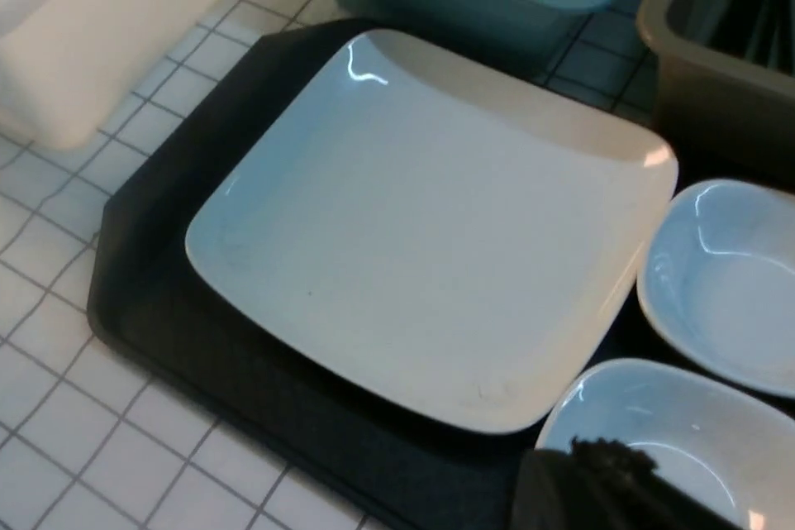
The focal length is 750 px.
Set the gripper width for the plate at (x=421, y=231): how wide is it?
(A) 7 in (B) 10 in
B
Could you estimate how far the plate at (x=421, y=231) is from the camera?
(A) 6 in (B) 3 in (C) 19 in (D) 10 in
C
How far back from the lens is the white tub at (x=39, y=59)?
(A) 31 in (B) 18 in
B
